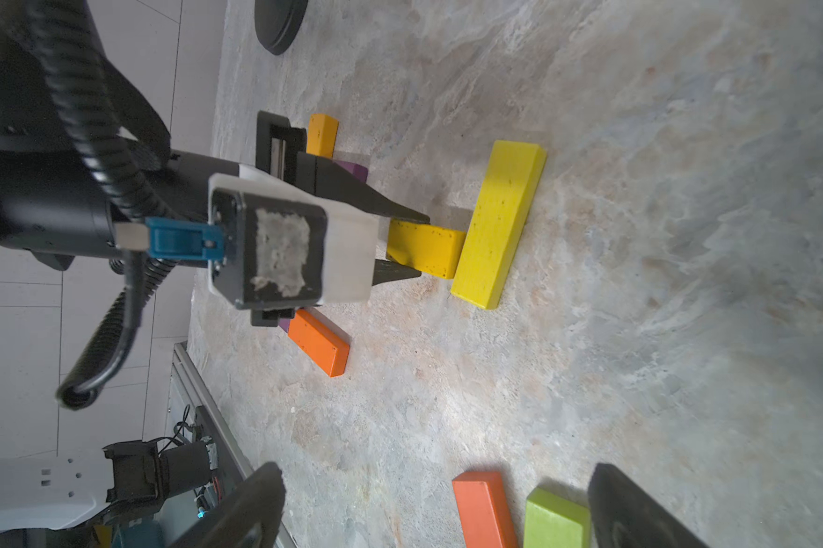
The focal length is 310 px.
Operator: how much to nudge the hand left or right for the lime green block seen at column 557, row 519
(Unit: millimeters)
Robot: 62 mm right, approximately.
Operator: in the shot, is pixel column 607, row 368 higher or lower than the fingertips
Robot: In the shot, pixel column 607, row 368 appears higher than the fingertips.
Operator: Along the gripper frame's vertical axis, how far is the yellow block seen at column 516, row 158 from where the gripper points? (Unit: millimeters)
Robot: Move the gripper 73 mm up.
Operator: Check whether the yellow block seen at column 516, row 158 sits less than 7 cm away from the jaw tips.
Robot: no
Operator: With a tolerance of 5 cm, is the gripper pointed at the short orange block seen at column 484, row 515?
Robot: no
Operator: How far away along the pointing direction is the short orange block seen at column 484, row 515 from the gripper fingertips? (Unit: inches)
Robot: 2.1 in or so.
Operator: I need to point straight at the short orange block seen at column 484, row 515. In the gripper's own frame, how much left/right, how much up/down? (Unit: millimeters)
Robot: Go 29 mm right and 106 mm down.
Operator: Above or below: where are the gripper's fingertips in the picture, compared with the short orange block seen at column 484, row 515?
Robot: In the picture, the gripper's fingertips are above the short orange block seen at column 484, row 515.
